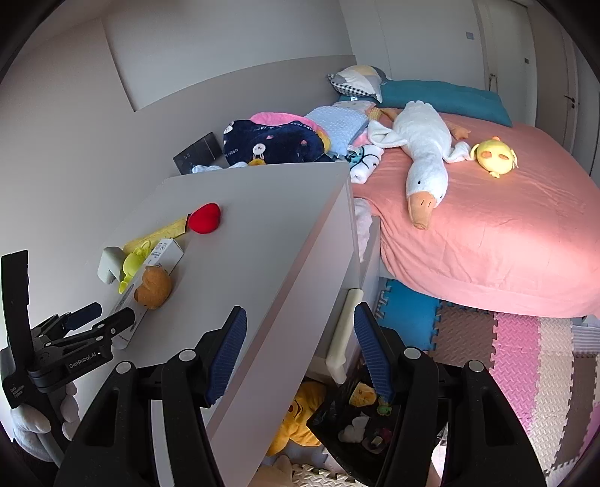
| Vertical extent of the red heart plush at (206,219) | 2.3 cm |
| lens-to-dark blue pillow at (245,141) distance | 58.9 cm |
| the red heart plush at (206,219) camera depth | 27.3 cm |
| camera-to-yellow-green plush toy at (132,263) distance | 23.5 cm |
